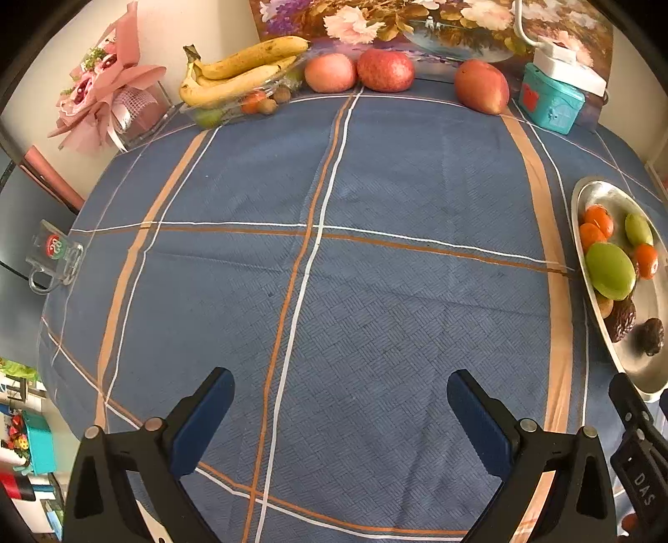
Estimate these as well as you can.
Prompt: Camera distance of the spot at column 178, row 475? Report lengths in millimetres.
Response: 49

Prompt: Can you tell how far the spot at column 471, row 202 is from the camera? Report lengths in millimetres.
Response: 182

Prompt: Please determine whether the spot at column 427, row 240 is closer to the camera than the spot at column 274, row 428.
Response: nope

Prompt: Depth of the spot at column 195, row 381 from the viewer? Report lengths in millimetres.
Response: 168

Prompt: distance from camera to the spot at column 164, row 386? Report lengths in millimetres.
Response: 169

Prompt: I'm wondering how far the spot at column 164, row 386 is from the spot at column 178, row 475. Report lengths in millimetres.
Response: 159

Prompt: Report the depth value at the spot at column 213, row 318. Report lengths in millimetres.
Response: 183

